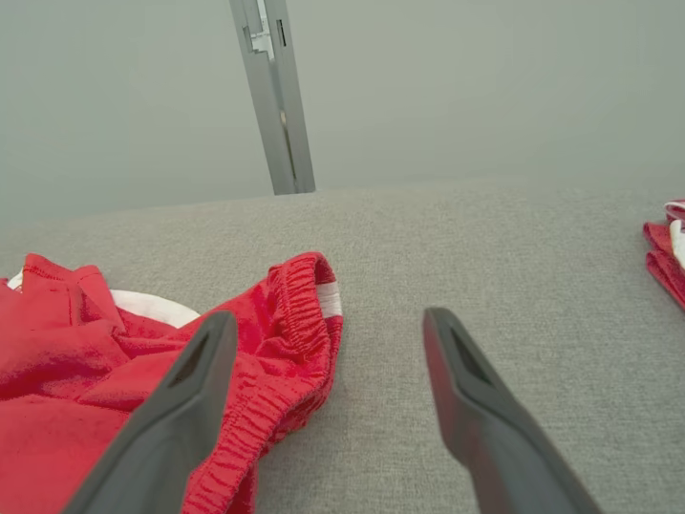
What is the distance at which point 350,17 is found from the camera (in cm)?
66.8

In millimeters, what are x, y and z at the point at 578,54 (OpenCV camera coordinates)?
(317, -271, 669)

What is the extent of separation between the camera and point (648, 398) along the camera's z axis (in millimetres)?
217

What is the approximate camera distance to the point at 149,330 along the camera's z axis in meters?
0.26

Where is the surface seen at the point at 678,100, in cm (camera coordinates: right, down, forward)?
(46.4, -21.5, 68.5)

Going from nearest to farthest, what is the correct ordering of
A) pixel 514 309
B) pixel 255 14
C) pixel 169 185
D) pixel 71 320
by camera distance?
pixel 71 320, pixel 514 309, pixel 255 14, pixel 169 185

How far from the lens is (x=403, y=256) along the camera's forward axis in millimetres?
335

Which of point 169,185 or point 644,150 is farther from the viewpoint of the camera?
point 169,185

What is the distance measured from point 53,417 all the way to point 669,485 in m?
0.25

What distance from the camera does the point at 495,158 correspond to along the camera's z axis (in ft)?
2.48

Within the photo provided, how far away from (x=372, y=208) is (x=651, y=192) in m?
0.22

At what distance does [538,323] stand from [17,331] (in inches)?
10.84

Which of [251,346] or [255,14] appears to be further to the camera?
[255,14]

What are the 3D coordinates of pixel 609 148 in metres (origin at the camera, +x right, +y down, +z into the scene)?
(0.392, -0.158, 0.728)

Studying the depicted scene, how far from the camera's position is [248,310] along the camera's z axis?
250 millimetres

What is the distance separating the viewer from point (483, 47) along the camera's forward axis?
2.213 ft

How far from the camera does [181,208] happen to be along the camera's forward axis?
19.47 inches

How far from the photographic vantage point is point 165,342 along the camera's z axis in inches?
9.20

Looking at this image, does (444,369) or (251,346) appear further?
(251,346)

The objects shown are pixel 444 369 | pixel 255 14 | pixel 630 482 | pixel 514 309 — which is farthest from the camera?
pixel 255 14

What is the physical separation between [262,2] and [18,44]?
38.9cm

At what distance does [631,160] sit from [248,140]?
22.83 inches

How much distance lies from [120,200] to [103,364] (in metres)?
0.71
